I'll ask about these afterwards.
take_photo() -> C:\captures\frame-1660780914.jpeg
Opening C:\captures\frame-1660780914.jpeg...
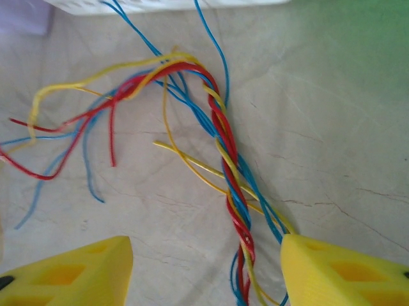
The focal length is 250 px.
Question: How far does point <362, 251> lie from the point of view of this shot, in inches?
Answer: 5.5 inches

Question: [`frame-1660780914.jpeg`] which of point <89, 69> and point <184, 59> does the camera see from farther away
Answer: Point <89, 69>

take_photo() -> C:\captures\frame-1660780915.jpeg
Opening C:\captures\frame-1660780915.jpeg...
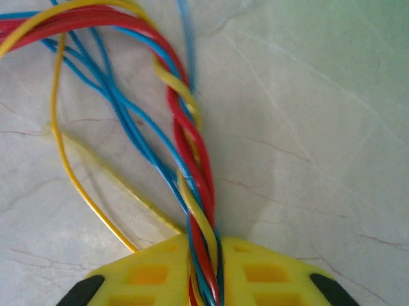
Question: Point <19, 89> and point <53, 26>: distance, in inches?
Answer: 1.2 inches

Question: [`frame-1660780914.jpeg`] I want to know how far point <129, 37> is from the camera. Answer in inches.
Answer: 8.0 inches

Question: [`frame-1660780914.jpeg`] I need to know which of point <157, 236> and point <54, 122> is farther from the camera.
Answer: Point <54, 122>

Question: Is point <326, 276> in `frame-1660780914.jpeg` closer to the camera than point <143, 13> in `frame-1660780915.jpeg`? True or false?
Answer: True

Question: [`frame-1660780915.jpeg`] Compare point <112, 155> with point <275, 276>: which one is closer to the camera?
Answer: Point <275, 276>

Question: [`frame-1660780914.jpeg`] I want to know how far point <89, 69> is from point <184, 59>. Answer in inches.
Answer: 3.9 inches

